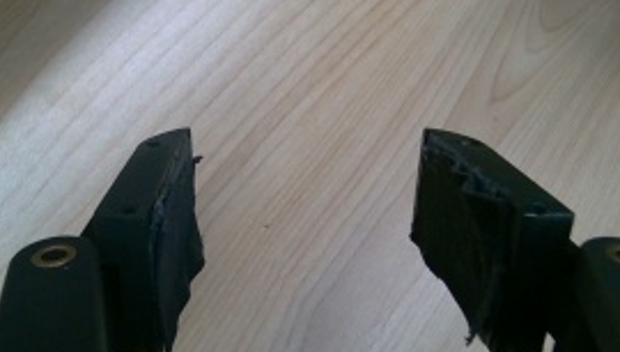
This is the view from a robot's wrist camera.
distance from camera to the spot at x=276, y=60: 0.162 meters.
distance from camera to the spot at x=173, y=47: 0.149 meters.
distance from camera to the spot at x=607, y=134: 0.216 meters.
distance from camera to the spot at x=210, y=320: 0.139 meters.
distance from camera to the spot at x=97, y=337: 0.055 meters.
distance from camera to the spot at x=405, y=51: 0.183 meters.
